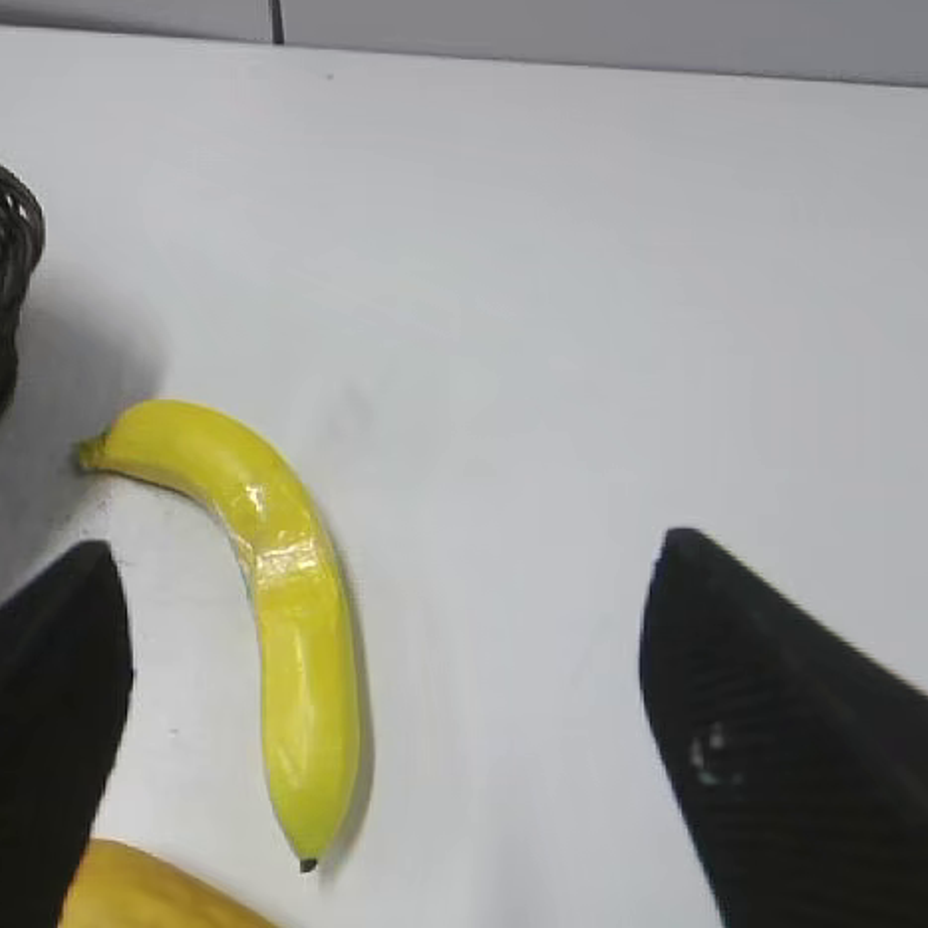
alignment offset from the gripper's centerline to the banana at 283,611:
3.3 cm left, then 11.5 cm down
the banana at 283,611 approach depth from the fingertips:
16.2 cm
